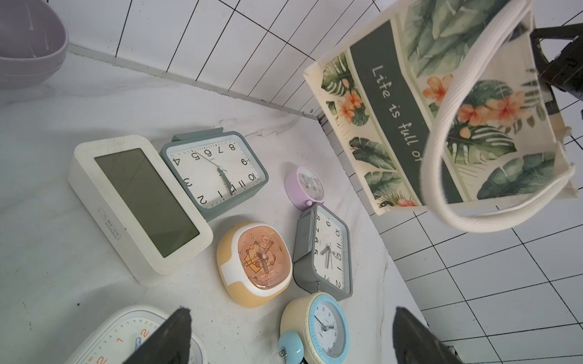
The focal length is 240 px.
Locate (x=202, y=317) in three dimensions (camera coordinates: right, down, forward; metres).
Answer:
(-0.097, 0.139, 0.254)

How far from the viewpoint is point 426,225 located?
2.167 feet

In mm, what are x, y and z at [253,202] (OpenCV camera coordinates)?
(-63, 32, 390)

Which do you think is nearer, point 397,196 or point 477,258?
point 397,196

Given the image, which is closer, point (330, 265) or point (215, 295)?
point (215, 295)

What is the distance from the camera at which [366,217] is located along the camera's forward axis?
0.664 m

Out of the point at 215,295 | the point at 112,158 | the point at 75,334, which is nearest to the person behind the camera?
the point at 75,334

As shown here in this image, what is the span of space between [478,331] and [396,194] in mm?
475

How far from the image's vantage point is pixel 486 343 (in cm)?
58.5

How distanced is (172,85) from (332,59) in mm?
262

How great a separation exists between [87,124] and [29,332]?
0.198 m

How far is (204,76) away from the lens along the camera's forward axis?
0.474m

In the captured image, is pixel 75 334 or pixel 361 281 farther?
pixel 361 281

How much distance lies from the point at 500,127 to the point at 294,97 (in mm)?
487

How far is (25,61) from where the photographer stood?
7.80 inches

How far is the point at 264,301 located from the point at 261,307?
0.034 metres

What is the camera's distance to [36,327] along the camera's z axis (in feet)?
0.563

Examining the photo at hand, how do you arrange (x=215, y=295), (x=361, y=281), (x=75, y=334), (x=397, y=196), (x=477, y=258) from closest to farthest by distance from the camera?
(x=75, y=334), (x=215, y=295), (x=397, y=196), (x=361, y=281), (x=477, y=258)

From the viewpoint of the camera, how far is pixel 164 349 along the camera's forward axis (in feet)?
0.242

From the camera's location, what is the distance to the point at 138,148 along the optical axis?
0.248 m

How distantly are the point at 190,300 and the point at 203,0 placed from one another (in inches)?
15.66

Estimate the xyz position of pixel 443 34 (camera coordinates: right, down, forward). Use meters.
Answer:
(0.164, -0.151, 0.262)

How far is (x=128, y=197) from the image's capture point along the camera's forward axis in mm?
217
